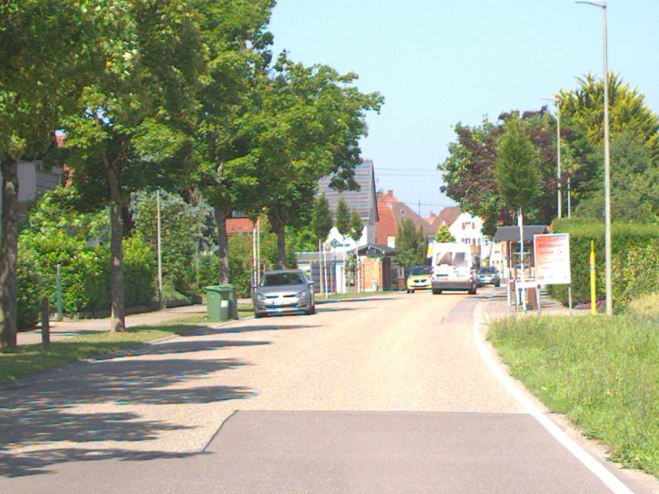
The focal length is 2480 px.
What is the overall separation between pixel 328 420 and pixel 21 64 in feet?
35.7

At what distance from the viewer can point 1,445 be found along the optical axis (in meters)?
20.7

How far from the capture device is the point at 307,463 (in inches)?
719

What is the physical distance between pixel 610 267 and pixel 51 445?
42991 mm

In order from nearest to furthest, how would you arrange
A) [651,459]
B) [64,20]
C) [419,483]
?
[419,483] → [651,459] → [64,20]

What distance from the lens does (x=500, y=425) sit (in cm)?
2271

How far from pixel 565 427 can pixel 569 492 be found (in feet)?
21.5

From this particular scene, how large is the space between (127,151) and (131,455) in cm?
3678

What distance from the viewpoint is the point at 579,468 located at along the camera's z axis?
18.0 meters

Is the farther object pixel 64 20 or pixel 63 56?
pixel 63 56

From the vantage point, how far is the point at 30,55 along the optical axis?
32935 millimetres

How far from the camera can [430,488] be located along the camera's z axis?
1631 cm

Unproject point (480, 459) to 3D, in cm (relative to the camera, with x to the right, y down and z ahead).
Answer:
(114, 160, 1870)

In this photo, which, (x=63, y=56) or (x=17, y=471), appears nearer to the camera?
(x=17, y=471)

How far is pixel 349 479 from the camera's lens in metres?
17.0

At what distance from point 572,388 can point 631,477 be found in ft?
33.2

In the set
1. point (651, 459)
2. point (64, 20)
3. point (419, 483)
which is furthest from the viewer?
point (64, 20)

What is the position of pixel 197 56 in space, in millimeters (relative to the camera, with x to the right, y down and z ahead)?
(-2322, -3328, 43817)

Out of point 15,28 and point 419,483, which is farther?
point 15,28

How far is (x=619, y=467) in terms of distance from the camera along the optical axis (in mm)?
18080

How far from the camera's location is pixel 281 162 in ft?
258

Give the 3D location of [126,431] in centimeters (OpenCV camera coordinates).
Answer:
(-182, 164, 2225)

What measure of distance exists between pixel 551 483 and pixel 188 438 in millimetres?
5131
